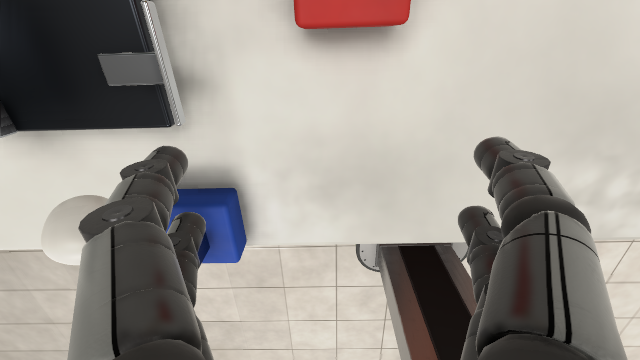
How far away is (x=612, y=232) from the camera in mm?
372

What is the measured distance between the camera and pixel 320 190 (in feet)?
1.13

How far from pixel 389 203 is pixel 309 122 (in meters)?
0.15

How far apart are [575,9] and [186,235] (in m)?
0.37

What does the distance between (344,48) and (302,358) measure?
212.8 centimetres

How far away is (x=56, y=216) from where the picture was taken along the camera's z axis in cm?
16.4

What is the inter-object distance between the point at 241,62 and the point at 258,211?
182 mm

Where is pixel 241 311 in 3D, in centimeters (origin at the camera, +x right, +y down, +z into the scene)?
(-47.9, 80.3, 166.6)

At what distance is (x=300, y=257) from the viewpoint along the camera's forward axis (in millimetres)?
1454

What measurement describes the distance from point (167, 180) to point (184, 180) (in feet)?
0.87

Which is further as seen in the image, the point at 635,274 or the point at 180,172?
the point at 635,274

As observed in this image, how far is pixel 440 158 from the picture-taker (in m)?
0.32

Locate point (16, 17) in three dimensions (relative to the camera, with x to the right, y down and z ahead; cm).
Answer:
(-26.0, -13.9, 23.4)

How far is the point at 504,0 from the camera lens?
0.25m

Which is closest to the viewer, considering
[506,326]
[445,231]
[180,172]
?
[506,326]

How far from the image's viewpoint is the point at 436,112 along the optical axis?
0.30 m

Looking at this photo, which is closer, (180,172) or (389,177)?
(180,172)

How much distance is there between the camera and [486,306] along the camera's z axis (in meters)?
0.05

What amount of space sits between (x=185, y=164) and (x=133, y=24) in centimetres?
19.6

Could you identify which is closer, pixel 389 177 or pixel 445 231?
pixel 389 177

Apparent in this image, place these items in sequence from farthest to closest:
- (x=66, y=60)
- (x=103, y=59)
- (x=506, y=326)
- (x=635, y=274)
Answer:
(x=635, y=274), (x=66, y=60), (x=103, y=59), (x=506, y=326)

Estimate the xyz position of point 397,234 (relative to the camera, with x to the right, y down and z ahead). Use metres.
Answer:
(0.107, 0.075, 0.377)

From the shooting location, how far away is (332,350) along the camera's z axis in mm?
1845
